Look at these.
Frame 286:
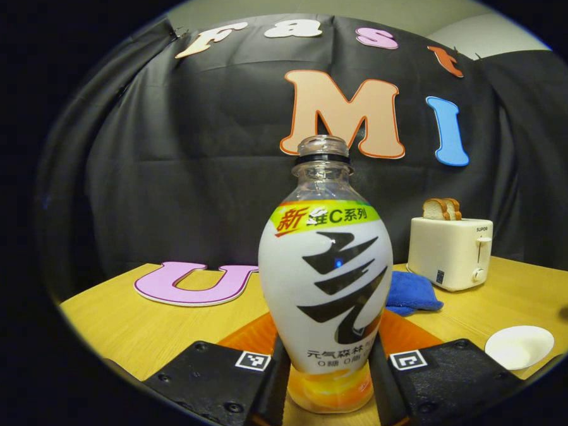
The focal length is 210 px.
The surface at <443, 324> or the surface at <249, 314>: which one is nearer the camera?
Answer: the surface at <443, 324>
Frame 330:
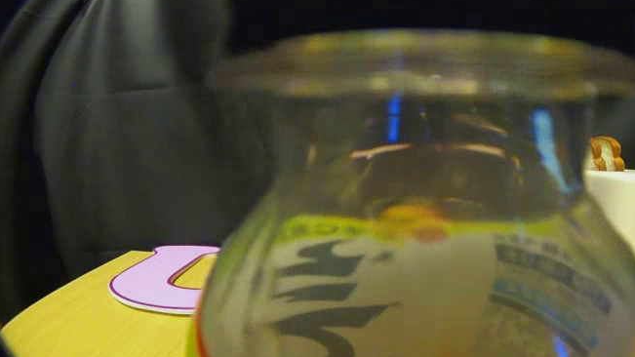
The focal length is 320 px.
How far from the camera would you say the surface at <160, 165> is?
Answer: 25.1 inches
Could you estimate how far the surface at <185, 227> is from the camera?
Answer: 25.7 inches
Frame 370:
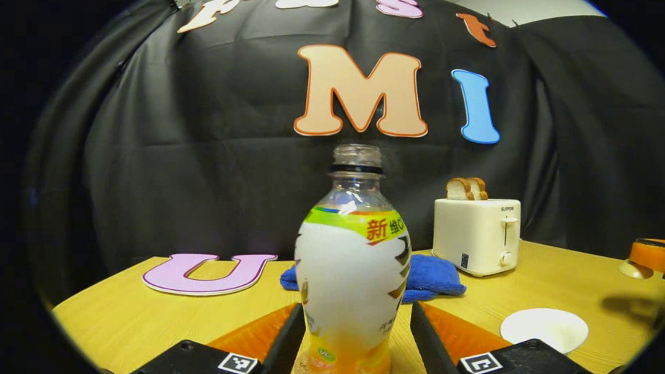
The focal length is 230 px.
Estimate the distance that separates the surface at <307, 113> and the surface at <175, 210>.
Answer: 20.3 inches
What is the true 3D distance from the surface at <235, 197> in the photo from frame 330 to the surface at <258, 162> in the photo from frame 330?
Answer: 3.7 inches
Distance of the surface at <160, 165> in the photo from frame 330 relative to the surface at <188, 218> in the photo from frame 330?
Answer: 5.6 inches
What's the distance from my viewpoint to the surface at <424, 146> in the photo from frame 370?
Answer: 25.0 inches
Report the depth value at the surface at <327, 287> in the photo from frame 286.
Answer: 2.7 inches
